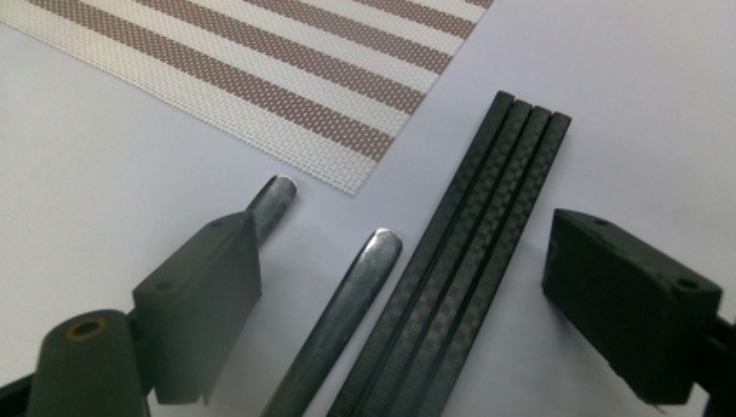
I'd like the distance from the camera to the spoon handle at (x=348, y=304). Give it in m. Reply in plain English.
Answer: The spoon handle at (x=348, y=304) appears at a camera distance of 0.10 m.
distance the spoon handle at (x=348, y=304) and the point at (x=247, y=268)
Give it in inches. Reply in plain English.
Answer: In the real scene, the spoon handle at (x=348, y=304) and the point at (x=247, y=268) are separated by 1 in, point to point.
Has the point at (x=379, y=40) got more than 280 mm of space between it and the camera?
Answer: Nope.
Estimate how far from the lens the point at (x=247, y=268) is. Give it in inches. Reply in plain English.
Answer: In camera coordinates, the point at (x=247, y=268) has a depth of 3 in.
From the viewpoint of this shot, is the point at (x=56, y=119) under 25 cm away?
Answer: Yep.
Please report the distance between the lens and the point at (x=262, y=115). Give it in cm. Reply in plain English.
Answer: The z-distance from the camera to the point at (x=262, y=115) is 13 cm.
